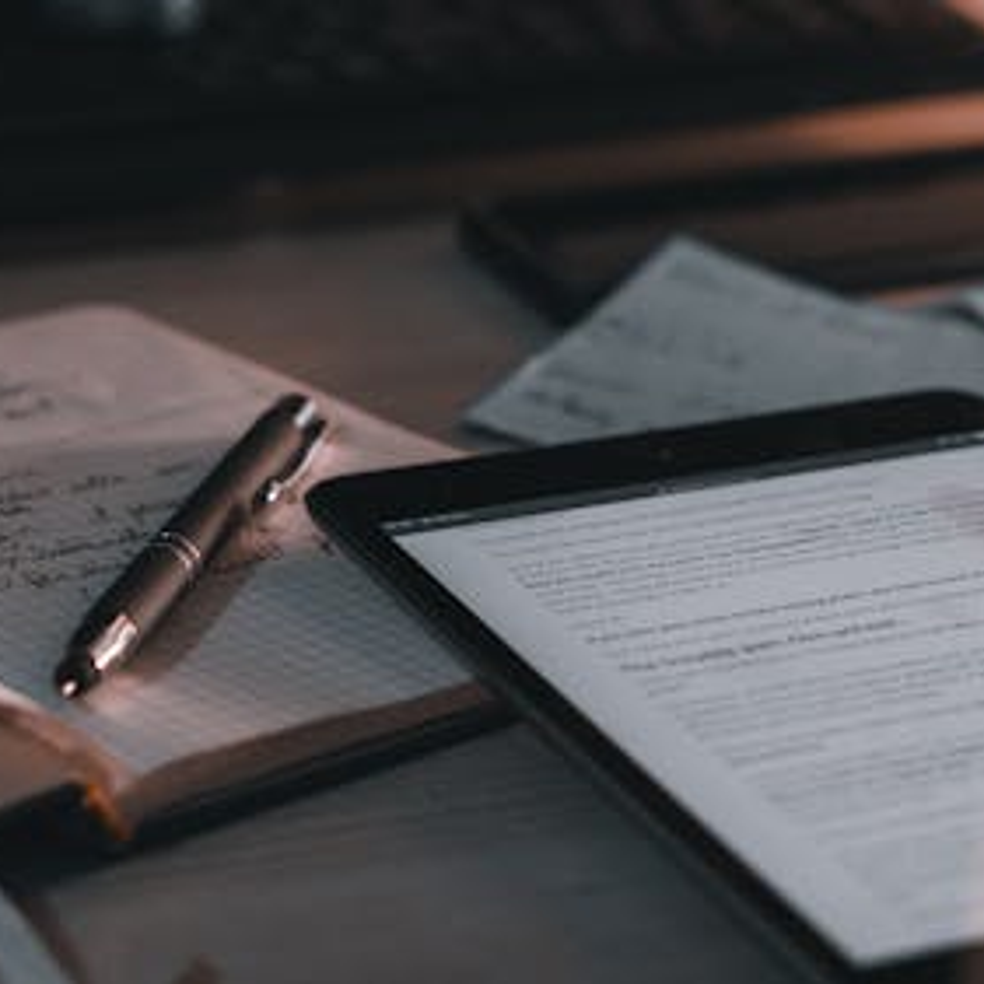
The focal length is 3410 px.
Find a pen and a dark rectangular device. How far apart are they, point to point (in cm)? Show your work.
Pen: at (190, 541), depth ≈ 58.2 cm
Dark rectangular device: at (831, 222), depth ≈ 74.9 cm
Difference in the image plane ≈ 14.4 cm
Depth difference = 74.9 - 58.2 = 16.7 cm
Total distance = √(difference in the image plane² + depth difference²) = √(14.4² + 16.7²) = 22.1 cm
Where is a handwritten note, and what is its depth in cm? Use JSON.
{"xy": [733, 351], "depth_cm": 68.5}
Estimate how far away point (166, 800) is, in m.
0.537
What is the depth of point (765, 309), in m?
0.703
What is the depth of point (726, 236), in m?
0.742
